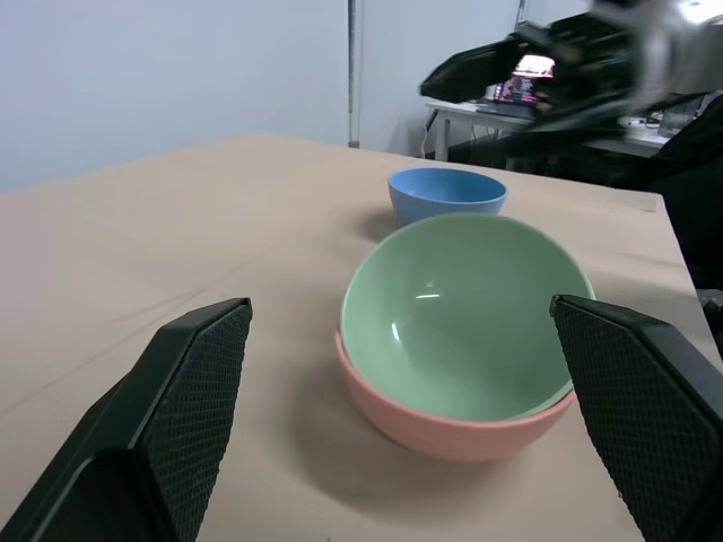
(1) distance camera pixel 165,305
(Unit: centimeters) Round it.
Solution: 35 centimeters
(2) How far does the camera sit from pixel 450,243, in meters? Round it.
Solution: 0.28 meters
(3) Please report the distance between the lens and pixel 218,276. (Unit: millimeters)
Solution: 398 millimeters
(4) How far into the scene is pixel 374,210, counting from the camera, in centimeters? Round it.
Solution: 55 centimeters
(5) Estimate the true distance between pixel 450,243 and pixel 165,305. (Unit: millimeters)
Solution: 230 millimeters
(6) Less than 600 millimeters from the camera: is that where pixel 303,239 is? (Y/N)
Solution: Y
